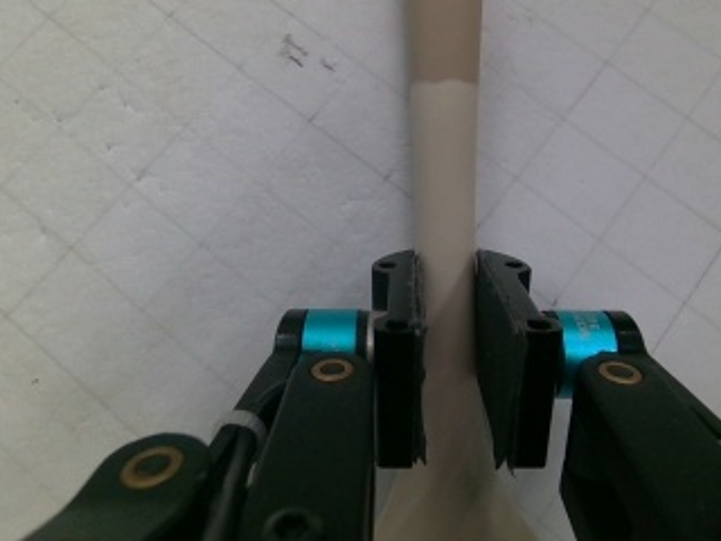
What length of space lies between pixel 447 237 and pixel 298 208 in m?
0.039

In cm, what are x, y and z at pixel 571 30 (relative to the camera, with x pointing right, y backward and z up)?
(5.4, -12.1, 6.2)

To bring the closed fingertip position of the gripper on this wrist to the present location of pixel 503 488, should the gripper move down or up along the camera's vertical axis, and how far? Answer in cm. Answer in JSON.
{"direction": "down", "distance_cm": 3.2}

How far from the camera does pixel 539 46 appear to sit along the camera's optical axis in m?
0.121

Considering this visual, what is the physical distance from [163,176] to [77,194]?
0.021 meters

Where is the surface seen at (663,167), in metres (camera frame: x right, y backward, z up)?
(0.074, -0.113, 0.025)

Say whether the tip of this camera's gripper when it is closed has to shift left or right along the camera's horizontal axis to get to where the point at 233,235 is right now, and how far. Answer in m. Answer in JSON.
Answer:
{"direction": "left", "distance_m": 0.048}

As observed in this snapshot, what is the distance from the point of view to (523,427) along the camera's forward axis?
72mm

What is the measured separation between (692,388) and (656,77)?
7.6cm

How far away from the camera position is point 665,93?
116 millimetres

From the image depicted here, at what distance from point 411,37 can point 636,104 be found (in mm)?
58

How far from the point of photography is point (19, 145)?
0.125 meters

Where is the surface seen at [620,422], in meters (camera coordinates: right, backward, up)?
(0.032, -0.057, -0.018)

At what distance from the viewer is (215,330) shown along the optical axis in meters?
0.113

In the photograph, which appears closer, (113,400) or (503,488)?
(503,488)

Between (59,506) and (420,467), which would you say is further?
(59,506)

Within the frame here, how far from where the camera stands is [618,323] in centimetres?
7.5

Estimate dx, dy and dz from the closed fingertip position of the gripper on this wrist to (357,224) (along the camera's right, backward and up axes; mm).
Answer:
(-19, -3, 18)

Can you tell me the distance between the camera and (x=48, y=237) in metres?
0.120

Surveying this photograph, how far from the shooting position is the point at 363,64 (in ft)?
0.402

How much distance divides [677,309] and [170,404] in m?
0.116

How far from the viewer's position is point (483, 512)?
0.084 metres

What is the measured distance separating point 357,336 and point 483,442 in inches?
1.32

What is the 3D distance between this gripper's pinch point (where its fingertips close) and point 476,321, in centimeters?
2.0
